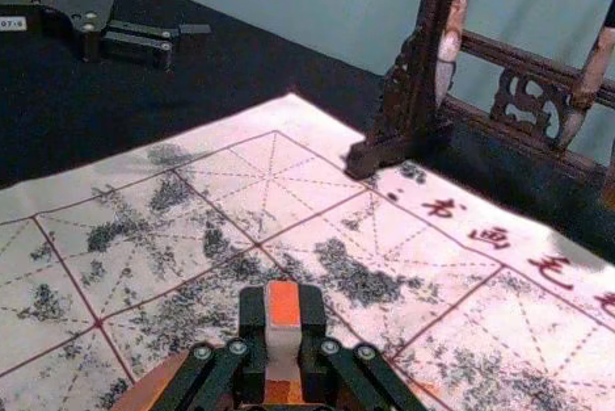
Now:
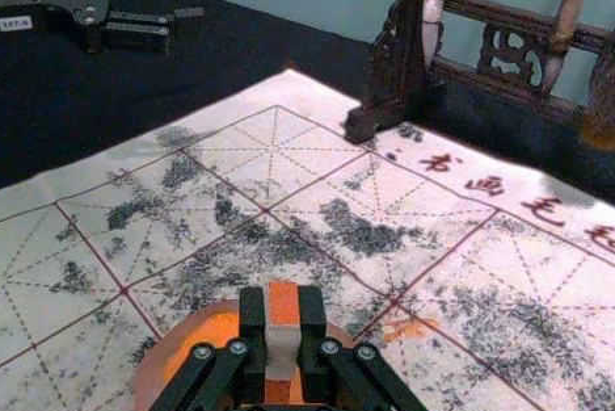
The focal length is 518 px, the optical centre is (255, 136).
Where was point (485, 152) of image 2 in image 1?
[491, 201]
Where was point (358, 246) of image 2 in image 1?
[354, 293]
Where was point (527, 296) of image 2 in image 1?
[533, 366]
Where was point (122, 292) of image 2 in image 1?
[96, 324]
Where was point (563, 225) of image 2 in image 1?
[572, 288]
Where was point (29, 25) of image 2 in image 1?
[23, 27]
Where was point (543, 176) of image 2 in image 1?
[551, 233]
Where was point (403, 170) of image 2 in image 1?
[404, 212]
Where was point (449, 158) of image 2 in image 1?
[452, 203]
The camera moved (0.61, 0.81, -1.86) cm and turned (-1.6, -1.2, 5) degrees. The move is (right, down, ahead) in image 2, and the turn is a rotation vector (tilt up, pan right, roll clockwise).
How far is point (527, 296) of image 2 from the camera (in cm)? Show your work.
In image 1: (533, 366)
Lens distortion: small
With the camera's turn undone = (533, 366) rotated by (1.6, 1.2, -5) degrees = (562, 326)
Parallax in x = 562 - 527 = 35 px
Pixels from centre = 562 - 255 = 307 px
Depth = (focal length * move right - pixels from centre * move ahead) / parallax = (518 * 0.61 - 307 * (-1.86)) / 35 = (315.98 - (-571.02)) / 35 = 887 / 35 = 25.3 cm
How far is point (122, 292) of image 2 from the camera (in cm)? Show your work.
In image 1: (96, 324)
Lens distortion: small
With the camera's turn undone = (96, 324) rotated by (1.6, 1.2, -5) degrees = (125, 319)
Parallax in y = 319 - 292 = 27 px
Pixels from centre = 319 - 136 = 183 px
Depth = (focal length * move down - pixels from centre * move ahead) / parallax = (518 * 0.81 - 183 * (-1.86)) / 27 = (419.58 - (-340.38)) / 27 = 759.96 / 27 = 28.1 cm
